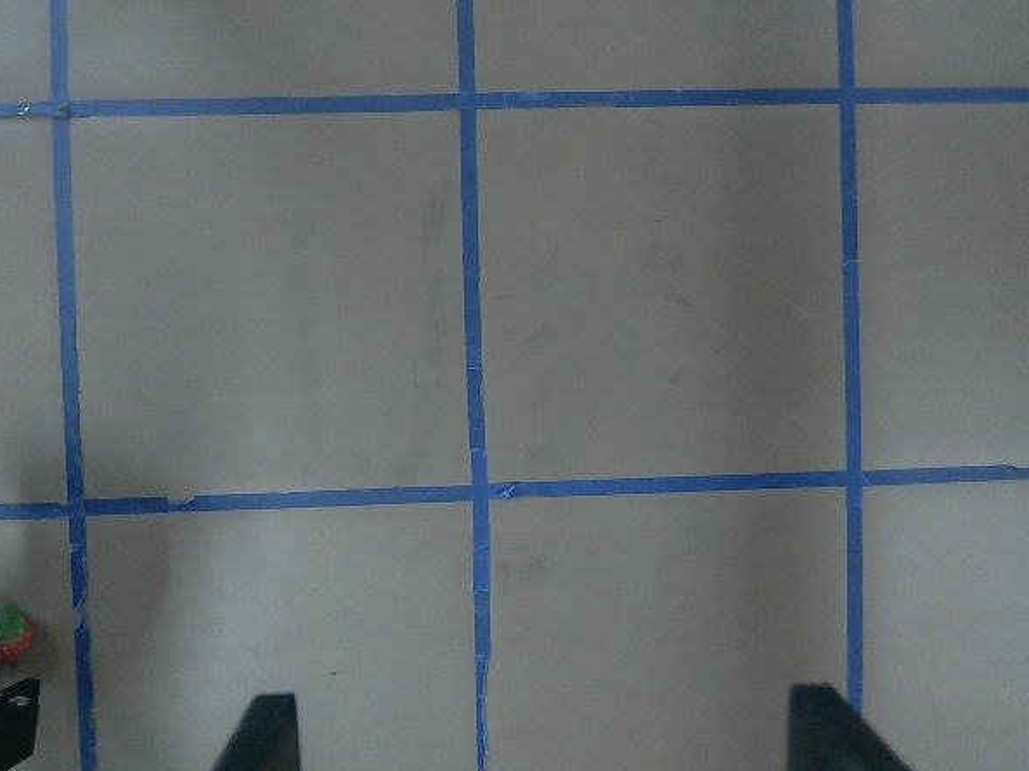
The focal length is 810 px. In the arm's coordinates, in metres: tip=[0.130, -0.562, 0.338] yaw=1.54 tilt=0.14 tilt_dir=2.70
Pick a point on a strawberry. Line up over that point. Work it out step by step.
Strawberry: pixel (2, 631)
Where the gripper would land: (473, 524)
Gap right in the image: about -0.273 m
Gap up in the image: about -0.051 m
Image right, in the arm's axes = (cos(yaw), sin(yaw)) = (cos(1.54), sin(1.54)) = (0.031, 1.000)
Image up, in the arm's axes = (-sin(yaw), cos(yaw)) = (-1.000, 0.031)
Move = gap right * image right + gap up * image up = -0.273 * (0.031, 1.000) + (-0.051) * (-1.000, 0.031) = (0.043, -0.275) m
Target = tip + move = (0.130, -0.562) + (0.043, -0.275) = (0.173, -0.837) m
Distance to move = sqrt(0.043^2 + (-0.275)^2) = 0.278 m
Lined up before the move (within 0.02 m)? 0.278 >= 0.02, so no
